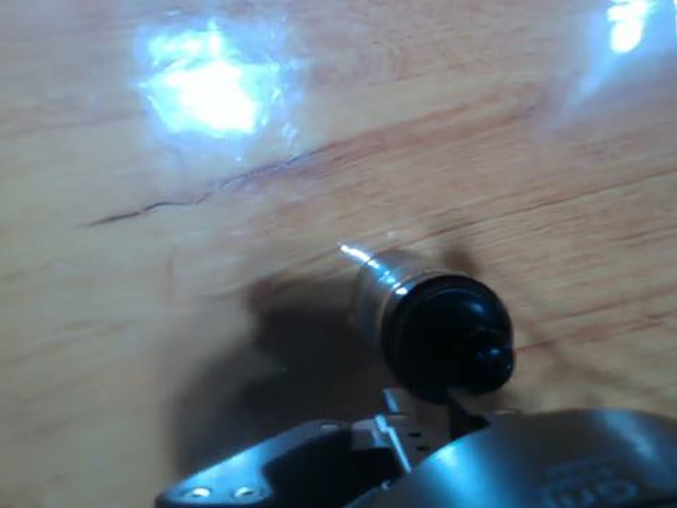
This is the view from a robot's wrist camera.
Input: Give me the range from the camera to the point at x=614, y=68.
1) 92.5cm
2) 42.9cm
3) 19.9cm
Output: 2
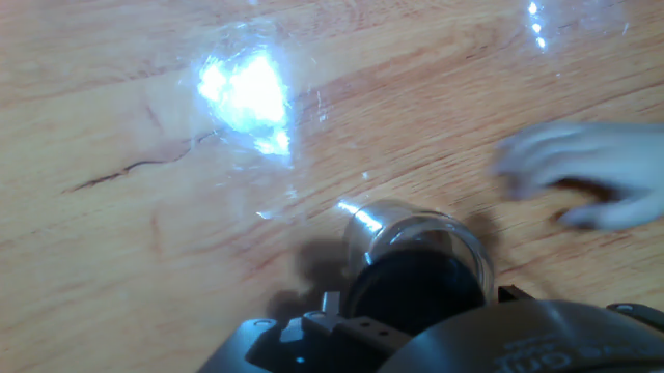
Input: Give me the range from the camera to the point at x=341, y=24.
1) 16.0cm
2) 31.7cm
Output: 2
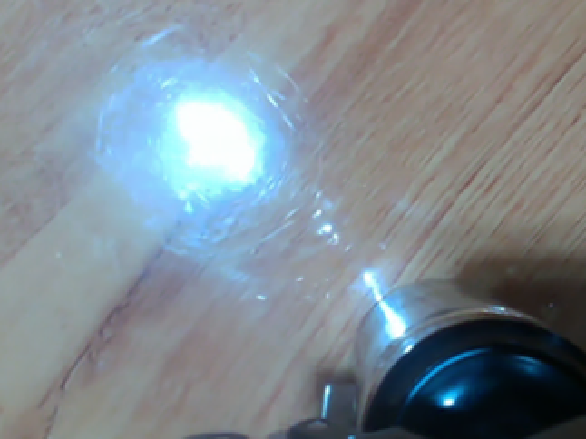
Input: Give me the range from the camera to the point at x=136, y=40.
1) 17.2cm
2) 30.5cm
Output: 2
